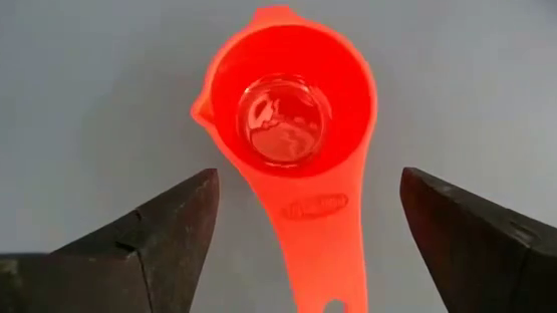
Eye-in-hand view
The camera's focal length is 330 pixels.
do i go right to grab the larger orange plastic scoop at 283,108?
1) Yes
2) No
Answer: 2
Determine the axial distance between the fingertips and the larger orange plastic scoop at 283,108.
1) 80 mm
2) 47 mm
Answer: 1
